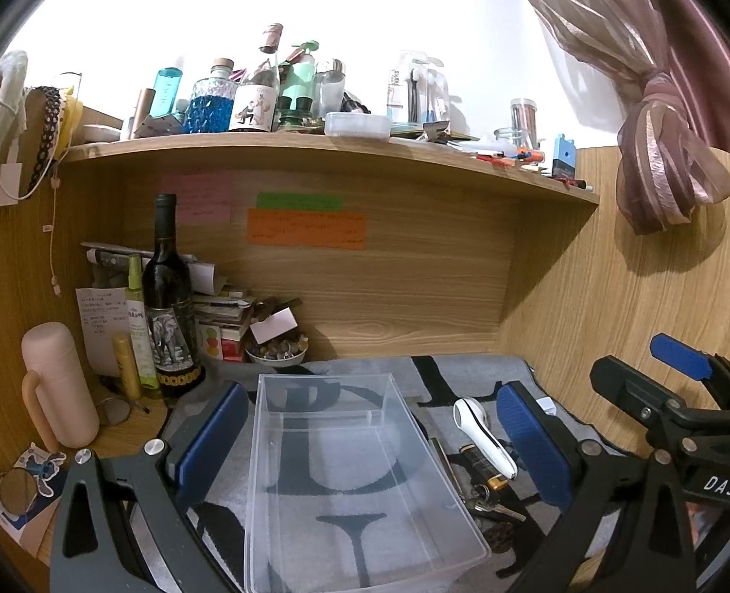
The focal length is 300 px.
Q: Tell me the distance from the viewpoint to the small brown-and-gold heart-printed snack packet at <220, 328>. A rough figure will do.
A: no small brown-and-gold heart-printed snack packet in view
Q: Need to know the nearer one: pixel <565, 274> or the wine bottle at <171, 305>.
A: the wine bottle at <171, 305>
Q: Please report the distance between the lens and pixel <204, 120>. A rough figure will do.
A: 26 cm
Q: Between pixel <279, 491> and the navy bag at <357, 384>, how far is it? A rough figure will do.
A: not found
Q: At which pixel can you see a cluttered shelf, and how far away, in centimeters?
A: <324, 150>, 27 cm
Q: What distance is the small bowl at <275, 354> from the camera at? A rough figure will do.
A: 45 cm
